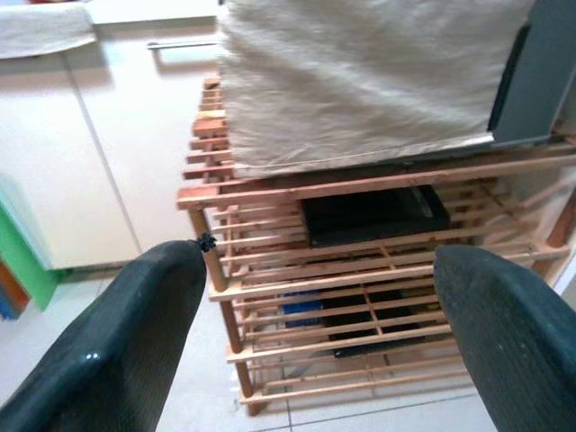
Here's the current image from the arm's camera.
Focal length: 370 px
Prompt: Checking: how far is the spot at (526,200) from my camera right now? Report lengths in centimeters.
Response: About 63.5 cm.

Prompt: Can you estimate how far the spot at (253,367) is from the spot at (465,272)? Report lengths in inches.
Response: roughly 33.0 in

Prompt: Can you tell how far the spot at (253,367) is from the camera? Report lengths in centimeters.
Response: Looks like 84.0 cm.

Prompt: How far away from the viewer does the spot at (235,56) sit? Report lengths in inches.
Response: Looks like 14.5 in.

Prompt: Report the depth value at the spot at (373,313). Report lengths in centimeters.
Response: Estimated at 78.2 cm.

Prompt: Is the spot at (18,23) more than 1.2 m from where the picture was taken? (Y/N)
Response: N

